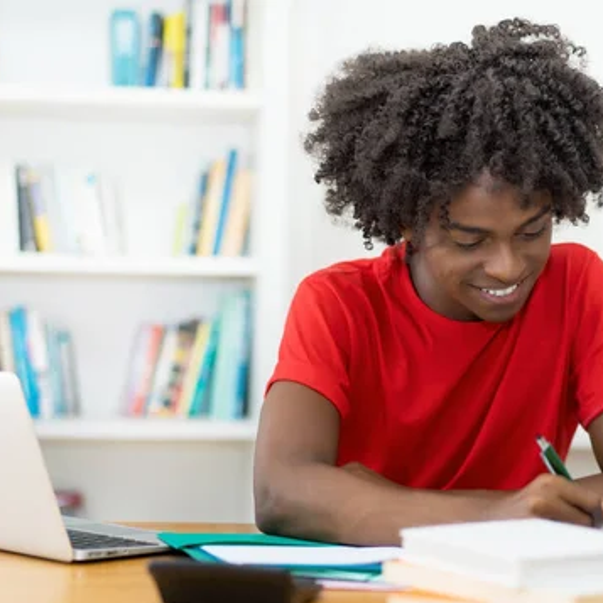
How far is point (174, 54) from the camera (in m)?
2.82
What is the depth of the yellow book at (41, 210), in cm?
281.8
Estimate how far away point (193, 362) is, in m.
2.86
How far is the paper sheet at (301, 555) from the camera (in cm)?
127.0
